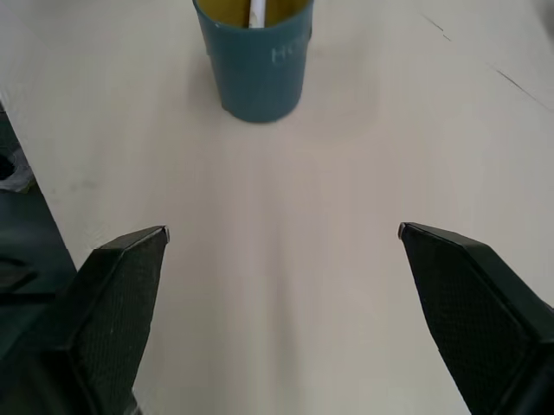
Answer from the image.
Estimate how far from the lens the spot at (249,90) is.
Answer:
Approximately 0.240m.
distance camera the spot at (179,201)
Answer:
It's 0.251m away.
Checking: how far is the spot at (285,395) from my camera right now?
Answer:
0.206m.
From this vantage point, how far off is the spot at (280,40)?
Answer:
Approximately 0.201m.
